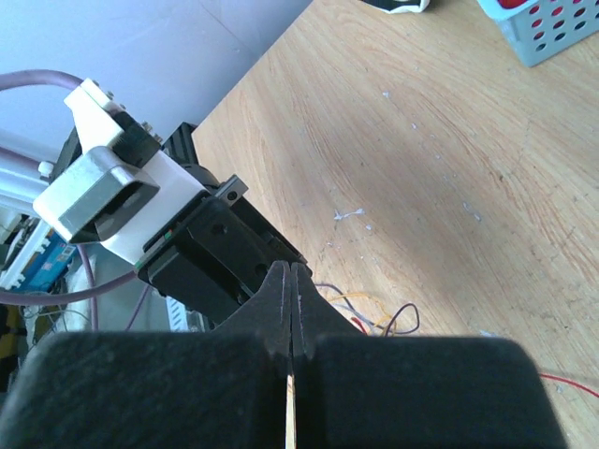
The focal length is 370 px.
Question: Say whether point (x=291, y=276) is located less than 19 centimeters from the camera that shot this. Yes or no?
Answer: Yes.

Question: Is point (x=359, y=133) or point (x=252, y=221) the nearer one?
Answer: point (x=252, y=221)

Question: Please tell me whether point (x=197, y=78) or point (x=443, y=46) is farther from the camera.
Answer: point (x=197, y=78)

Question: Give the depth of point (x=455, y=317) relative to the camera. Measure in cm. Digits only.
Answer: 31.9

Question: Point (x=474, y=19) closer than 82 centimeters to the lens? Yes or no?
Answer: Yes.

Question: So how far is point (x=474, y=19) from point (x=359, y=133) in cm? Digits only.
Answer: 17.5

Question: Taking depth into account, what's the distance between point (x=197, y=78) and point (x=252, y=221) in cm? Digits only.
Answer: 58.8

